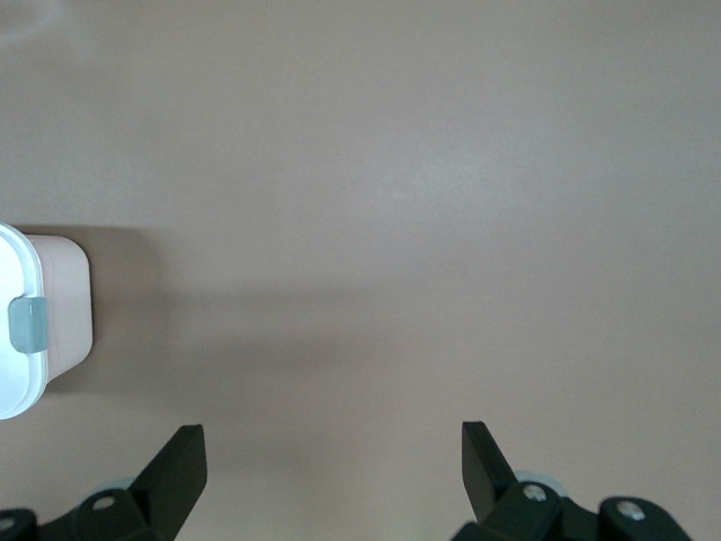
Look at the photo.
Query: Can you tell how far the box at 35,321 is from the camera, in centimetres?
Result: roughly 50.5 centimetres
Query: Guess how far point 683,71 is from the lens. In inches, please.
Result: roughly 23.2 inches
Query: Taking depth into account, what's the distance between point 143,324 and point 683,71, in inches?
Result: roughly 33.4 inches
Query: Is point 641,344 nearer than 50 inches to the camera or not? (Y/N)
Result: Y
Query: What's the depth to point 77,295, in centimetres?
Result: roughly 60.3 centimetres
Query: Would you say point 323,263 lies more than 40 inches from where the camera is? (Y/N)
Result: N
